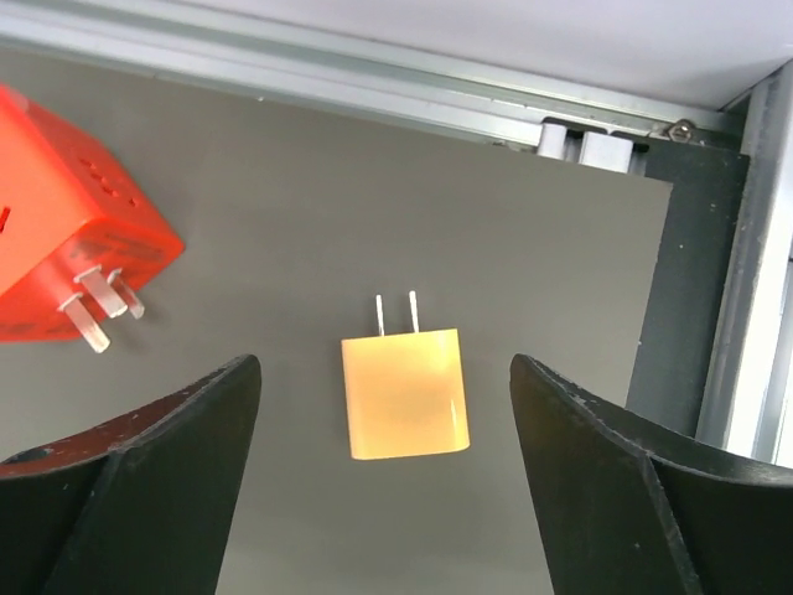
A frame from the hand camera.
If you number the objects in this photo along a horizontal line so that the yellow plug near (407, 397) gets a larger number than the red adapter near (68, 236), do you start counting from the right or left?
Left
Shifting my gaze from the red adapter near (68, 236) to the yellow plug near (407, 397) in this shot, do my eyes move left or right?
Right
